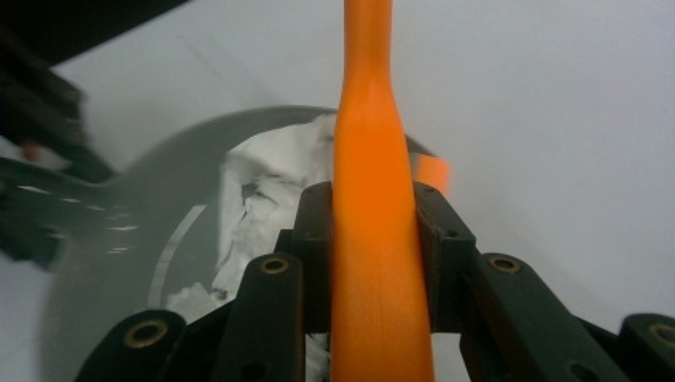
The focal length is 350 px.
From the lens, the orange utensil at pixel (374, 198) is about 92 mm away.
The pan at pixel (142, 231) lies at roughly 197 mm from the camera.
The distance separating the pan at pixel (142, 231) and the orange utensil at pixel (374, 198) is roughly 162 mm.
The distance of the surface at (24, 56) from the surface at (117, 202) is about 86 mm.
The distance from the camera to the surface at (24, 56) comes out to 170 mm.
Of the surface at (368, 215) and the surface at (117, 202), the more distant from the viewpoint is the surface at (117, 202).
